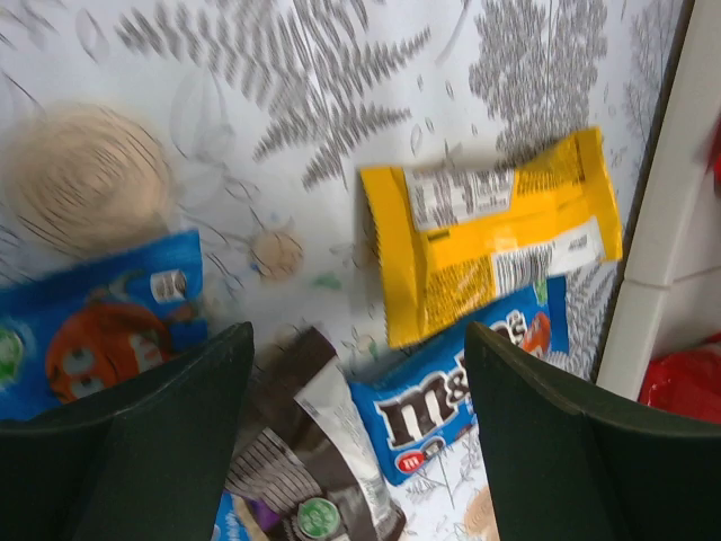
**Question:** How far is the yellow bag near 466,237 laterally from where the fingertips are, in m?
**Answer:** 0.042 metres right

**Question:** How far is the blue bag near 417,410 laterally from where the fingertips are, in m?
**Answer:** 0.025 metres right

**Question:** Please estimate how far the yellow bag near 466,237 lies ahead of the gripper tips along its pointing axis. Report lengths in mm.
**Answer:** 40 millimetres

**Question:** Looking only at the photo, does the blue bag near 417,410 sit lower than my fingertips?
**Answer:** yes

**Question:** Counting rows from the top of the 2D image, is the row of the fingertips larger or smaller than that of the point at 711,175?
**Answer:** larger

